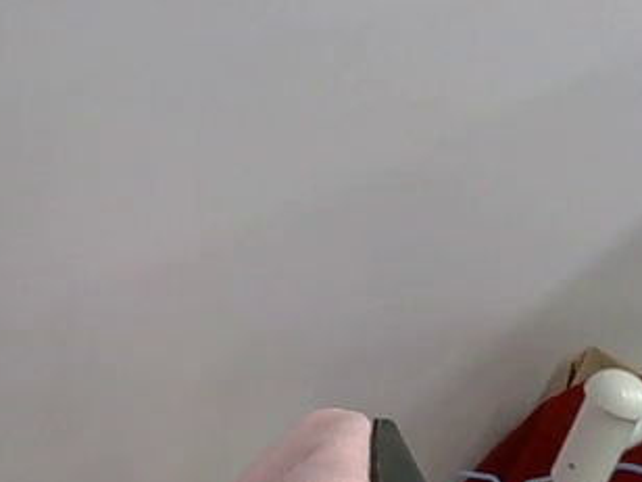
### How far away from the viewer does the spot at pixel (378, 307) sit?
about 0.71 m

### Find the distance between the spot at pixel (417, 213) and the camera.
about 0.69 m

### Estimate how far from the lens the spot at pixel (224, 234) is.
about 0.64 m

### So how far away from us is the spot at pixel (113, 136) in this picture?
about 0.58 m

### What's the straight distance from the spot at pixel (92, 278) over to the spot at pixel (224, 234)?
about 0.10 m

